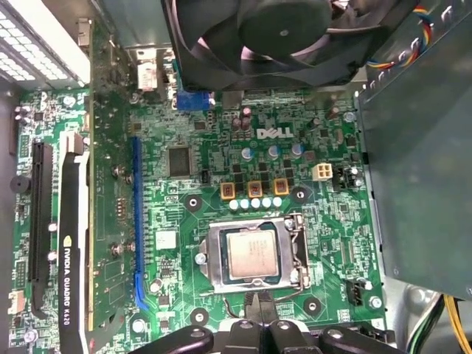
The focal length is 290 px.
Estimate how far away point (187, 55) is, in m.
0.14
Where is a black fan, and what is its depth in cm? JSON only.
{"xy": [279, 37], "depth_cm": 12.1}
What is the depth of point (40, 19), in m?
0.14
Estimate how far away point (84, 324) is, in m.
0.12
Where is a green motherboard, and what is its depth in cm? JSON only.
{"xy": [185, 222], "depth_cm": 19.9}
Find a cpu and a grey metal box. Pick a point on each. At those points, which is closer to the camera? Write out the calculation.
Cpu: pixel (253, 255), depth: about 19.2 cm
Grey metal box: pixel (420, 161), depth: about 16.6 cm
Compare the depths: 16.6 < 19.2
Answer: grey metal box
